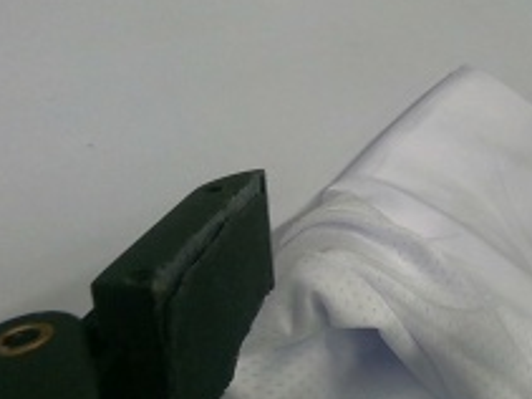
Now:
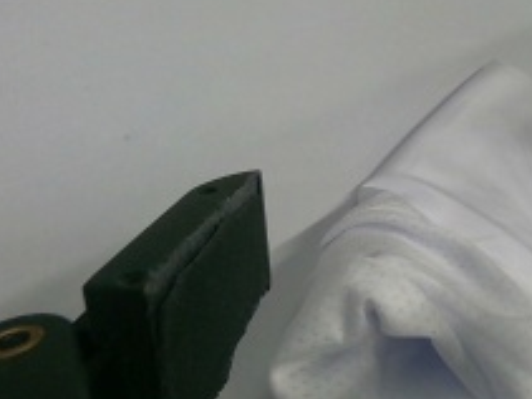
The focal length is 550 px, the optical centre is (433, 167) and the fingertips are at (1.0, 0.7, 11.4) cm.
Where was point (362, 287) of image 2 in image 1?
[309, 280]
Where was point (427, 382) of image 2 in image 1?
[380, 374]
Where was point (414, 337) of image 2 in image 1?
[362, 328]
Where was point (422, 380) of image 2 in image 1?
[375, 371]
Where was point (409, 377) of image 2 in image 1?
[362, 369]
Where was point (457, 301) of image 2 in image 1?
[405, 294]
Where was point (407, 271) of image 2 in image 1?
[355, 265]
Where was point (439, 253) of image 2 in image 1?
[393, 250]
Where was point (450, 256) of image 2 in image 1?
[404, 252]
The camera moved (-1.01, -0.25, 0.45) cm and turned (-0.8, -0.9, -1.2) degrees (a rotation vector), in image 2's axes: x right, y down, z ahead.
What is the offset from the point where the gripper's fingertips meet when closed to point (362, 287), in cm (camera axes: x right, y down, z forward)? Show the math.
In image 1: (309, 280)
Lens distortion: small
With the camera's turn undone = (309, 280) rotated by (0.8, 0.9, 1.2) degrees = (316, 269)
Parallax in x = 316 - 362 = -46 px
Pixels from centre = 316 - 433 = -117 px
Depth = (focal length * move right - pixels from centre * move ahead) / parallax = (550 * (-1.01) - (-117) * 0.45) / (-46) = (-555.5 - (-52.65)) / (-46) = -502.85 / (-46) = 10.9 cm
Right of the camera = (x - centre x) * depth / focal length = (362 - 433) * 10.9 / 550 = -1.4 cm
Down from the camera = (y - centre y) * depth / focal length = (287 - 167) * 10.9 / 550 = 2.4 cm
From the fingertips = (right, down, depth) - fingertips = (-1.4, 2.4, 10.9) - (1.0, 0.7, 11.4) = (-2.4, 1.7, -0.5) cm
Between the fingers? maybe
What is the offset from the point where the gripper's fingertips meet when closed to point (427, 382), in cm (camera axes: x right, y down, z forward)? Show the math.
In image 1: (380, 374)
Lens distortion: small
With the camera's turn undone = (380, 374) rotated by (0.8, 0.9, 1.2) degrees = (385, 364)
Parallax in x = 385 - 427 = -42 px
Pixels from centre = 385 - 433 = -48 px
Depth = (focal length * move right - pixels from centre * move ahead) / parallax = (550 * (-1.01) - (-48) * 0.45) / (-42) = (-555.5 - (-21.6)) / (-42) = -533.9 / (-42) = 12.7 cm
Right of the camera = (x - centre x) * depth / focal length = (427 - 433) * 12.7 / 550 = -0.1 cm
Down from the camera = (y - centre y) * depth / focal length = (382 - 167) * 12.7 / 550 = 5.0 cm
From the fingertips = (right, down, depth) - fingertips = (-0.1, 5.0, 12.7) - (1.0, 0.7, 11.4) = (-1.1, 4.3, 1.3) cm
Between the fingers? no
